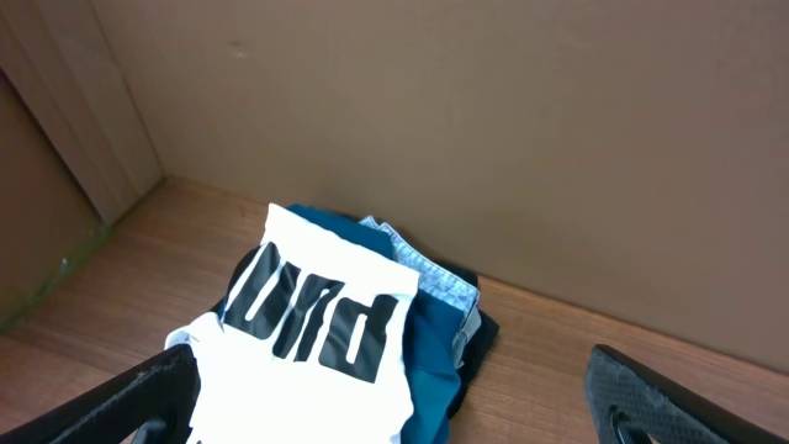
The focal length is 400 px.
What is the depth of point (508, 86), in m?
0.345
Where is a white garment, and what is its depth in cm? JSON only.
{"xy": [273, 400], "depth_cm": 31.4}
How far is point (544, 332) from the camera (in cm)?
50.8
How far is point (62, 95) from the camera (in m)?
0.446
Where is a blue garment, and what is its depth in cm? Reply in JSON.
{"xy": [434, 320], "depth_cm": 39.6}
